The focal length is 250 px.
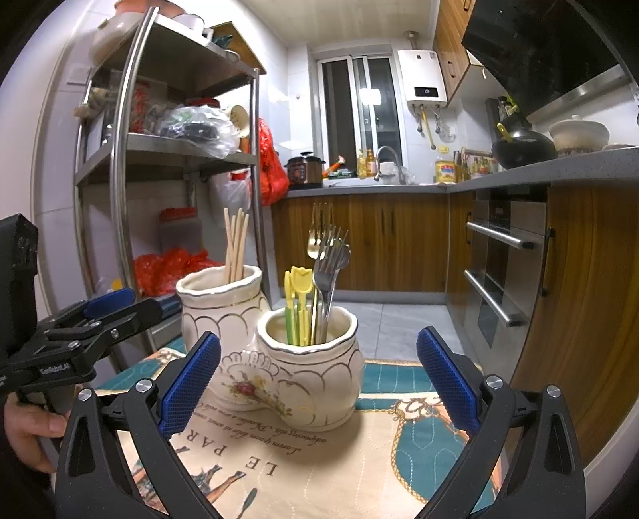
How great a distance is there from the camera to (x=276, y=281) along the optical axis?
1.845 metres

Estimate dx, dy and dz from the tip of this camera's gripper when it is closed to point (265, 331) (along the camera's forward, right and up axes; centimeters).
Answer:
(5.7, -4.4, -1.7)

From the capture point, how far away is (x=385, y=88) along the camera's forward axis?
1854 mm

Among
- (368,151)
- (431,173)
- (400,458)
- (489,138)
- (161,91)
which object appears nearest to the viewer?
(400,458)

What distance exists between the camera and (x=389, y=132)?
6.456ft

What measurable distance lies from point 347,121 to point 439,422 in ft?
7.888

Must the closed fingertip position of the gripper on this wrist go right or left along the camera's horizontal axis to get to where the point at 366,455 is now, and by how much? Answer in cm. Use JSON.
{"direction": "right", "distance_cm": 3.7}

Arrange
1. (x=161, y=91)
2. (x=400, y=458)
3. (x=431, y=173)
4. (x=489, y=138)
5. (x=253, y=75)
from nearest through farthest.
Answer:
(x=400, y=458) < (x=161, y=91) < (x=253, y=75) < (x=489, y=138) < (x=431, y=173)

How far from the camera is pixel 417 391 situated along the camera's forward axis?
0.719 ft

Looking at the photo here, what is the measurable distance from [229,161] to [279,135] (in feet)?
4.438

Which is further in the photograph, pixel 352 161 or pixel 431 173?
pixel 352 161

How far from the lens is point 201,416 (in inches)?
7.64

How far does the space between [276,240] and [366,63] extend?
1.985 metres

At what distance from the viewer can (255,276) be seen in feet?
0.687

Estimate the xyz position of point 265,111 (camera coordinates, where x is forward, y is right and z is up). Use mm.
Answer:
(1587, -415, 1170)

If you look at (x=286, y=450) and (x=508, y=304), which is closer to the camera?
(x=286, y=450)

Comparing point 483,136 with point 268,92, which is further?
point 268,92

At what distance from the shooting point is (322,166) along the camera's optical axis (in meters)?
1.771

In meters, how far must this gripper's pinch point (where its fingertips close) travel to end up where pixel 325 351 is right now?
0.041

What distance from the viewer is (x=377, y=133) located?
2004 millimetres

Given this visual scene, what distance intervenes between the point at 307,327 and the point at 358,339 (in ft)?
3.645

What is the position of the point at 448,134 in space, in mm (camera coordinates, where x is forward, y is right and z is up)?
(1669, 1085, 1098)

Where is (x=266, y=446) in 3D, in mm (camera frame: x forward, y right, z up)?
(167, -47, -159)

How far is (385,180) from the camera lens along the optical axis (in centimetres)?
187.6

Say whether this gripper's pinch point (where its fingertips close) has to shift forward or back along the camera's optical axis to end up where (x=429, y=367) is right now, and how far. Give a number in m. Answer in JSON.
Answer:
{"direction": "back", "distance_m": 0.035}

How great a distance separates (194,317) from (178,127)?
548 millimetres

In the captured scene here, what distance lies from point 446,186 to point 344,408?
58.07 inches
